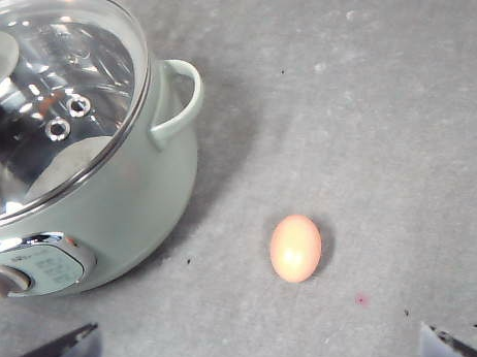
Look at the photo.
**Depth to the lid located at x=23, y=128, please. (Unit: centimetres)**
About 45.3 centimetres from the camera.

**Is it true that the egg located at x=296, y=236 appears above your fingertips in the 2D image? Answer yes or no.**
Yes.

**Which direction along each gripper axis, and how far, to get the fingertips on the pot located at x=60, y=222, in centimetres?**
Go 14.5 centimetres left, 2.9 centimetres down and 19.1 centimetres forward.

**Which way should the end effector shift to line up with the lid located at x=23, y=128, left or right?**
Left, no doubt.

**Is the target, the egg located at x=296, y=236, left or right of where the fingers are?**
That's right.

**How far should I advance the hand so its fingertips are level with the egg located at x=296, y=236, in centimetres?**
The egg located at x=296, y=236 is 23.9 centimetres ahead.

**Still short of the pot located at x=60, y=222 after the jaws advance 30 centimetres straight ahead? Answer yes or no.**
no

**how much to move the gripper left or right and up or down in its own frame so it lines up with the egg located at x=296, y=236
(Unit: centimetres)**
You'd move 2.1 centimetres right and 5.7 centimetres down.

